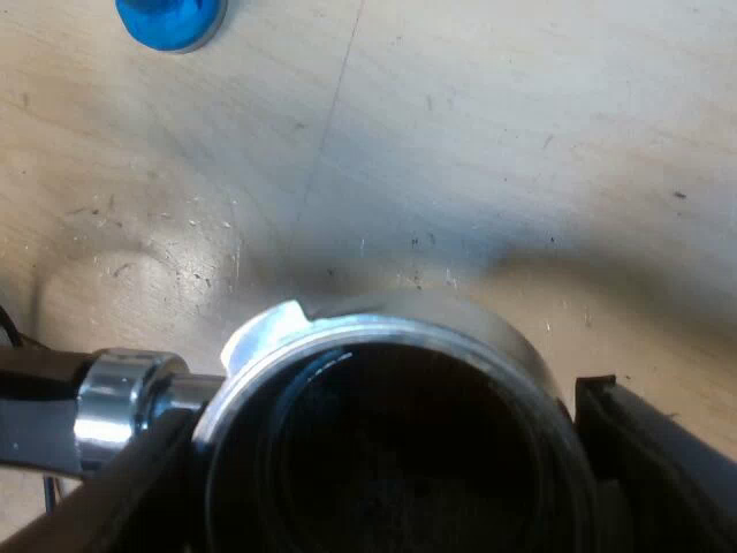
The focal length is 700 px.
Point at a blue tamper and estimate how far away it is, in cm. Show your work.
Location: (171, 21)
Endpoints: (124, 26), (220, 26)
Apparent size = 220 - 124 = 96 px
True size ≈ 4.2 cm
Distance = focal length * true size / apparent size = 700 * 4.2 / 96 = 30.6 cm
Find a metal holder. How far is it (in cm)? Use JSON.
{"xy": [380, 334], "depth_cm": 9.7}
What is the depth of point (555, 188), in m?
0.282
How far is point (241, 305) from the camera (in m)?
0.322
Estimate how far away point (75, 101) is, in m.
0.338
